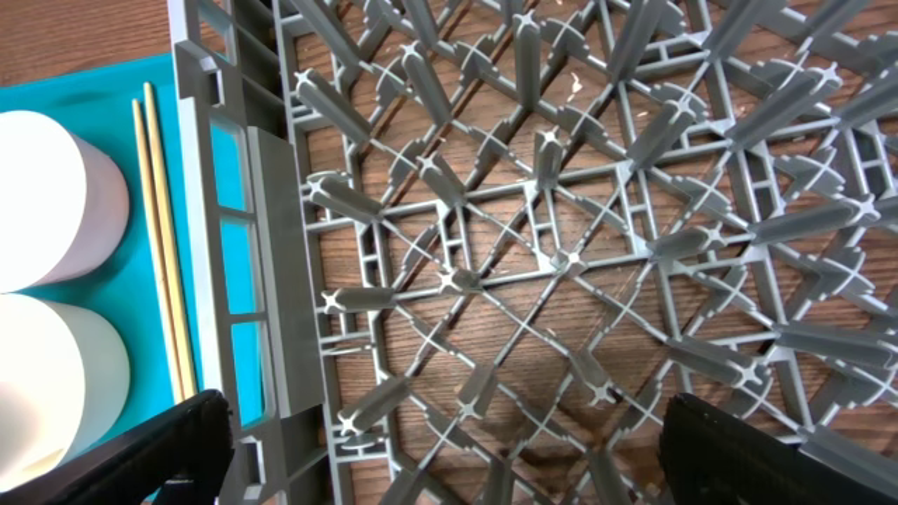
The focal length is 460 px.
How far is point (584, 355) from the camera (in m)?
0.244
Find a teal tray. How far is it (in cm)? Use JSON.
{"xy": [82, 98], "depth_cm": 34.9}
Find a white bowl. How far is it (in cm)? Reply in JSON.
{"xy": [63, 190], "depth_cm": 31.5}
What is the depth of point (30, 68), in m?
0.366
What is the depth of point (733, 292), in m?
0.232
